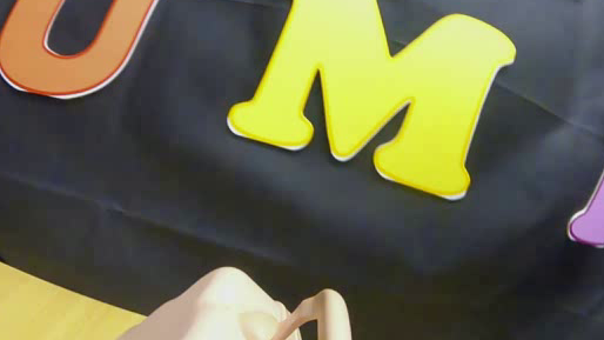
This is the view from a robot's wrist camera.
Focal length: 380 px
distance from the surface at 186,38 to the surface at 135,198? Give it in centimeters. -> 24.5 centimetres.
What's the distance from my viewpoint to the surface at 129,52? Give it in centimeters. -> 44.5 centimetres.
Report the point-to-point distance between the surface at 496,91 and the surface at 69,37. Give it in centimeters. -> 61.1 centimetres.
distance from camera to the surface at 135,198? Give it in centimeters. -> 46.2 centimetres.
